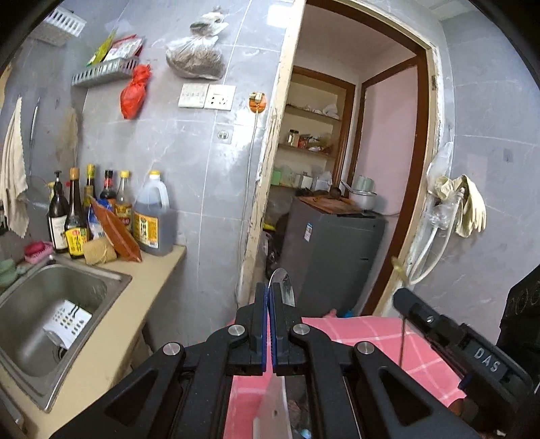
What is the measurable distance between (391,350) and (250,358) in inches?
17.59

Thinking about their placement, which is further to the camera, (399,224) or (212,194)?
(399,224)

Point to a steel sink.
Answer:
(51, 304)

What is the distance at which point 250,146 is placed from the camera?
0.593m

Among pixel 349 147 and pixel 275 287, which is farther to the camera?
pixel 349 147

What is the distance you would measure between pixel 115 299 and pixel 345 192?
141.2cm

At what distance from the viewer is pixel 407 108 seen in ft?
3.049

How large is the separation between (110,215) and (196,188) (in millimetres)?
287

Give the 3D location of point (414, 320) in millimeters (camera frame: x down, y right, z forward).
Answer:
(63, 110, 117)

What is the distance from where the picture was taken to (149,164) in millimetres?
573

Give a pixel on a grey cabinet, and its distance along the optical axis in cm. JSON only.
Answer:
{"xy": [331, 250], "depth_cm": 115.2}

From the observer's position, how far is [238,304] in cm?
78.6

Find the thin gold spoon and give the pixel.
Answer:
[402,338]

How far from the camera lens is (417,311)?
0.116 m

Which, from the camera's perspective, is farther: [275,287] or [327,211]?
[327,211]

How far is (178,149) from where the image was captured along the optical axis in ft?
1.869

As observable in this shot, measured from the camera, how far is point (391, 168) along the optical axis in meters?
1.164

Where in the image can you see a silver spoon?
(282, 287)

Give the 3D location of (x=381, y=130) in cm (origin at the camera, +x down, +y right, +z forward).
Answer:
(-79.6, 87.4, 126.3)

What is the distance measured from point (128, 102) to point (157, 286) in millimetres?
547

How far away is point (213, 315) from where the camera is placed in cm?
79.1
